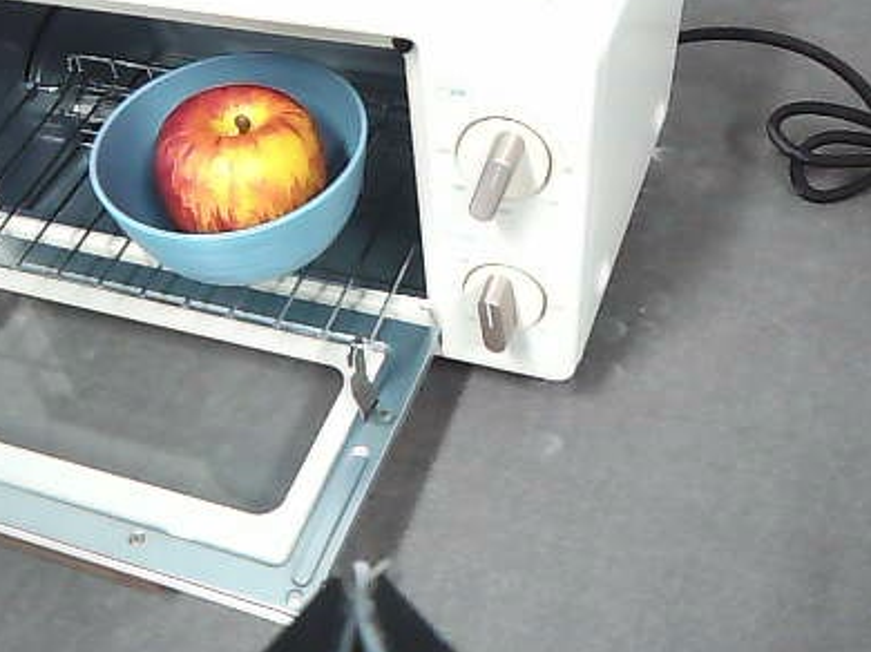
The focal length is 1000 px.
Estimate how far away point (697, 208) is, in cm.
57.3
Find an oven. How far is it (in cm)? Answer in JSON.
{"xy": [63, 396], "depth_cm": 54.2}
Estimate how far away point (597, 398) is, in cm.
49.9
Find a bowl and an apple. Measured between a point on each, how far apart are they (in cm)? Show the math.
Bowl: pixel (257, 253), depth: about 41.1 cm
Apple: pixel (237, 150), depth: about 41.6 cm
Difference in the image plane: about 4.4 cm
Depth difference = 41.6 - 41.1 = 0.5 cm
Straight-line distance = sqrt(difference in the image plane^2 + depth difference^2) = sqrt(4.4^2 + 0.5^2) = 4.4 cm
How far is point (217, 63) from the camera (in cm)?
43.9
